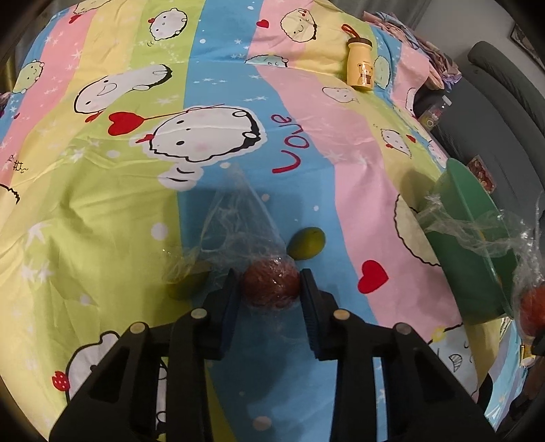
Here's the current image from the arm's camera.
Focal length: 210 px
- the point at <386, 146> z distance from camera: 26.7cm
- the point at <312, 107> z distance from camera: 24.7cm
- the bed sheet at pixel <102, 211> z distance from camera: 9.9cm
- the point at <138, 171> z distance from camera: 11.9cm
